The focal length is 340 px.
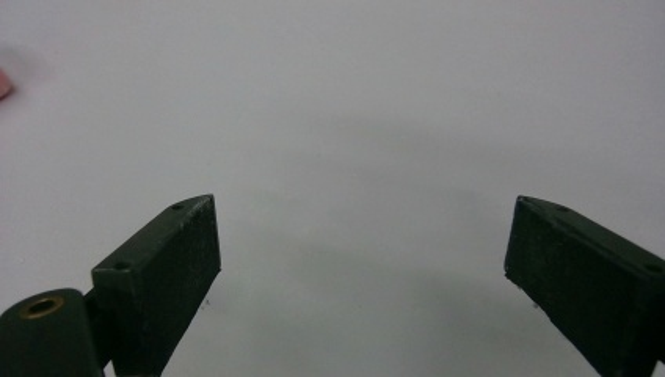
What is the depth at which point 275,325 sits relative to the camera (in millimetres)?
116

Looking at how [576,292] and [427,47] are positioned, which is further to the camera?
[427,47]

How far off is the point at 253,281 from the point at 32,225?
0.10 meters

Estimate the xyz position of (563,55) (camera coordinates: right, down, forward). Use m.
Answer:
(0.129, -0.073, 0.188)

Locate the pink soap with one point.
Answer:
[3, 84]

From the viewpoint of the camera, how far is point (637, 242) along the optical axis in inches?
5.06

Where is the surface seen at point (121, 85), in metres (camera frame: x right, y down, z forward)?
(-0.114, -0.055, 0.183)

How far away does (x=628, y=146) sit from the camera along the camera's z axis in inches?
6.02

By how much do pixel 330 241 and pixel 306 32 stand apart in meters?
0.14

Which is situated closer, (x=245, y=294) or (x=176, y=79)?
(x=245, y=294)

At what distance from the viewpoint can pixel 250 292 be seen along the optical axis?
12.2 centimetres

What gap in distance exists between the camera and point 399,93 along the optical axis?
0.17m

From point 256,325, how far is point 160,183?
0.08 meters

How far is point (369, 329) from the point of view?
0.377ft

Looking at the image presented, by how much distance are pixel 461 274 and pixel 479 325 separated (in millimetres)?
18

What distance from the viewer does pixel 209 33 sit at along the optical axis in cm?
20.7

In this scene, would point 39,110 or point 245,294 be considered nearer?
point 245,294

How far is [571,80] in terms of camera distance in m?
0.18
